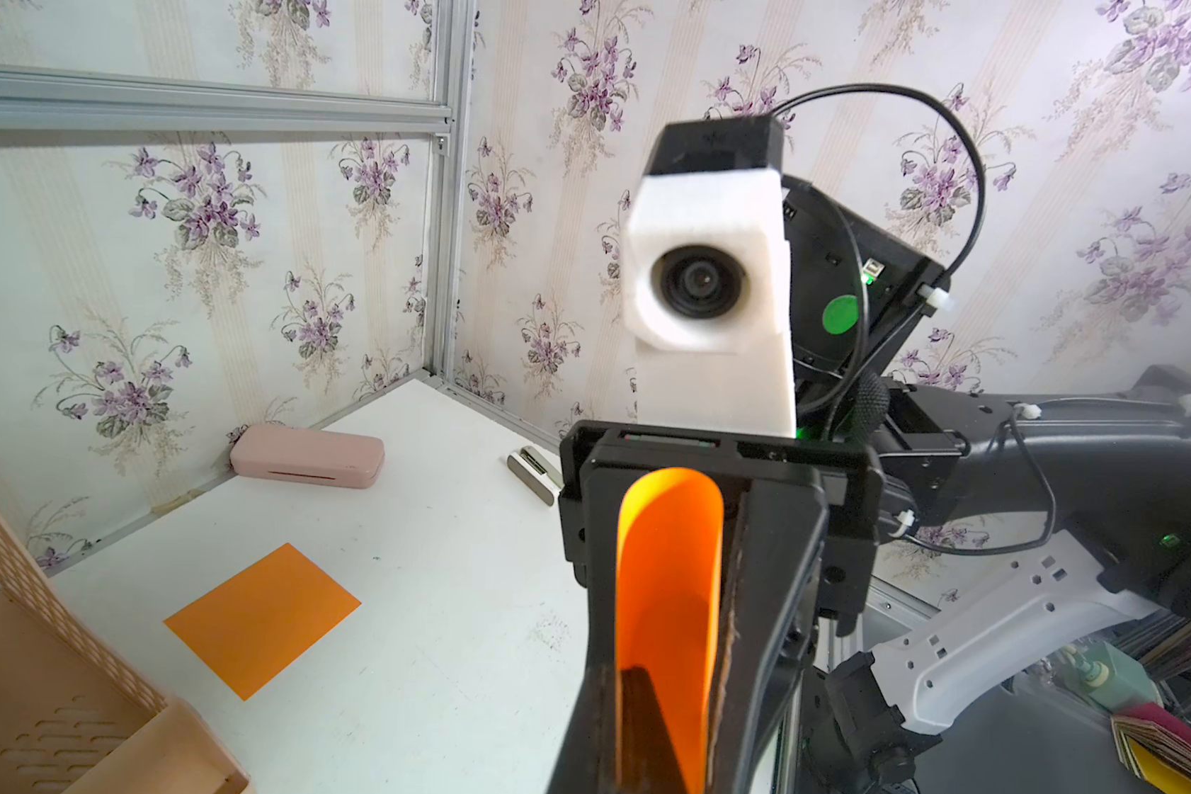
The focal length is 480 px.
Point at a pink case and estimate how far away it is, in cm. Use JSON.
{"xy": [306, 454], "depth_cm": 61.4}
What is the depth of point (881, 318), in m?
0.194
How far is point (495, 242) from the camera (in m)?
0.790
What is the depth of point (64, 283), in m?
0.418
